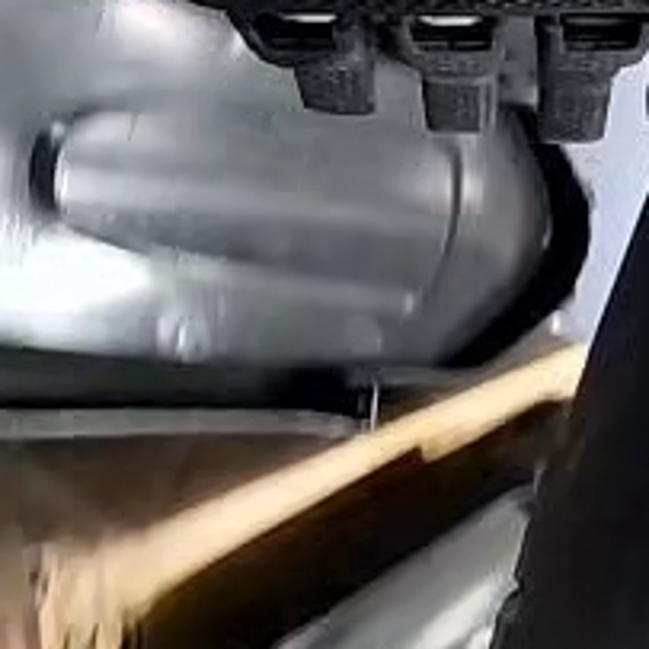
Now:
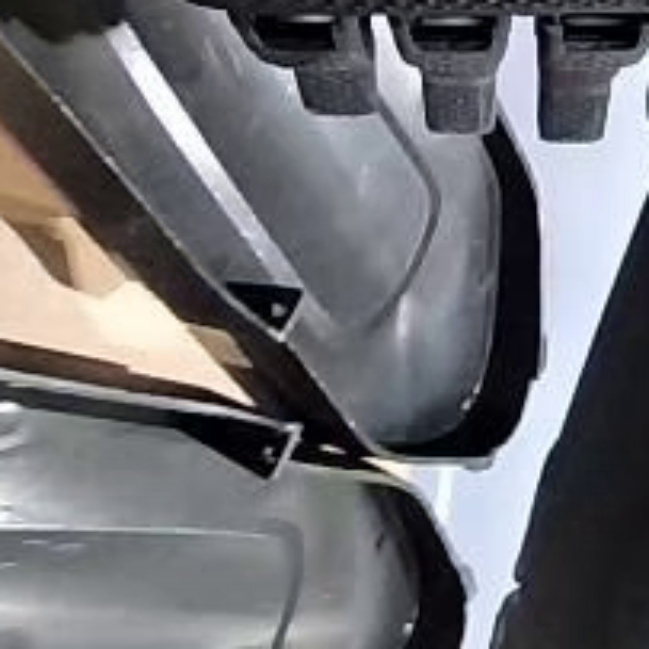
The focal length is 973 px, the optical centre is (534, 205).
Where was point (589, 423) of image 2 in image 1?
on the gripper
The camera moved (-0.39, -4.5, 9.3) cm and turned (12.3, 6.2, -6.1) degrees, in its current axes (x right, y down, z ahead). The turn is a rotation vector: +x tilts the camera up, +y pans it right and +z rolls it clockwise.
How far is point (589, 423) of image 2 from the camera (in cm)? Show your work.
Same point in image 1: it moves with the camera, so can't triangulate
Estimated depth ≈ 7.8 cm
